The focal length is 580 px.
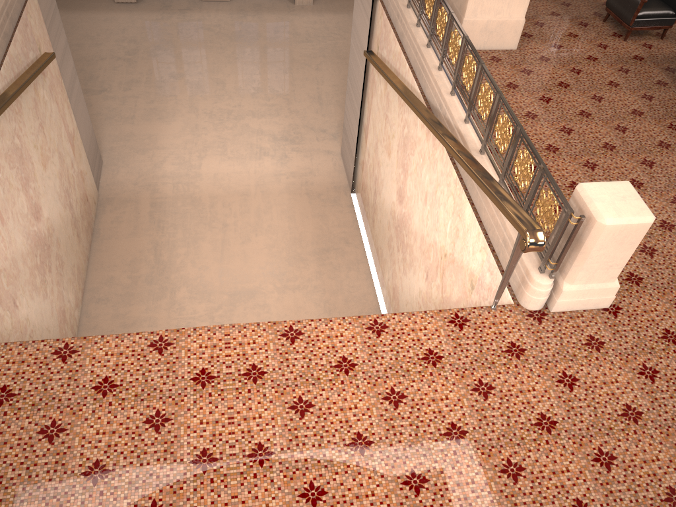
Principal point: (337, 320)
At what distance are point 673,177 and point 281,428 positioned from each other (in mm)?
4208

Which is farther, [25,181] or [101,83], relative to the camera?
[101,83]

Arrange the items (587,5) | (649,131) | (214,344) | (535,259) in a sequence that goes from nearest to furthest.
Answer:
(214,344) → (535,259) → (649,131) → (587,5)

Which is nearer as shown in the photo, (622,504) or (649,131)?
(622,504)

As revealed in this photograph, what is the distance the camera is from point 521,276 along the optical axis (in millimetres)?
4032

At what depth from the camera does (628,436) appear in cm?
348

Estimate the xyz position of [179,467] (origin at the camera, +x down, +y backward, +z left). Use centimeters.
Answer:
(80, -316, 86)

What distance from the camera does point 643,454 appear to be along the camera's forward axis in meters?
3.41

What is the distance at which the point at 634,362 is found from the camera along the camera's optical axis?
12.6 ft

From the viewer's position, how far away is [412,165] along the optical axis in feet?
20.4

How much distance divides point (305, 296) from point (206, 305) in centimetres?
132

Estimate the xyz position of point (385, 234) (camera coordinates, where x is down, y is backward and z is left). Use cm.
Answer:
(-112, -763, -62)

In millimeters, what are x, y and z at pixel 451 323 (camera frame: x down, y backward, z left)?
(24, -3926, -764)

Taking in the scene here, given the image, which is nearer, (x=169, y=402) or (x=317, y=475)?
(x=317, y=475)

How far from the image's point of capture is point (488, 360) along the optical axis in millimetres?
3755

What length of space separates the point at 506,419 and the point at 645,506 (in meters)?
0.86

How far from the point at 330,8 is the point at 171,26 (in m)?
3.67

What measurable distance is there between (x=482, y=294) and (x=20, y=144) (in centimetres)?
477

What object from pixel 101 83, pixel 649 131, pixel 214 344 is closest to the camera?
pixel 214 344

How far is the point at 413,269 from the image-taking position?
6464 mm

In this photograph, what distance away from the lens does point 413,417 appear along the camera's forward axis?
136 inches

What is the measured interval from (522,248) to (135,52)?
1090cm

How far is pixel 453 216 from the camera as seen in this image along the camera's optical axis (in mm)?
5114
